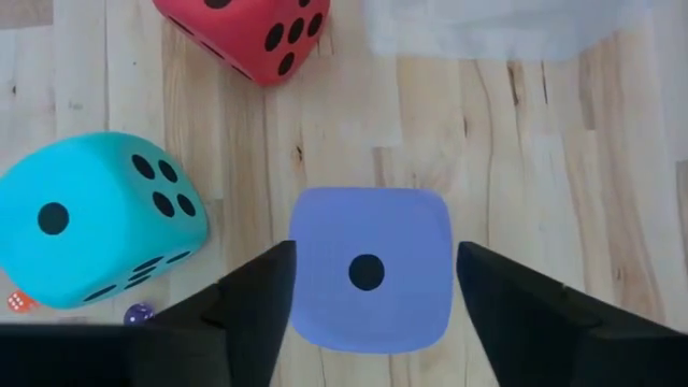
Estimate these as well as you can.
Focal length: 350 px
In the gripper's frame, the lavender die sits relative to its pointing line, up or down, at 1.3 inches down.
From the lens, the lavender die is about 6.4 inches away.
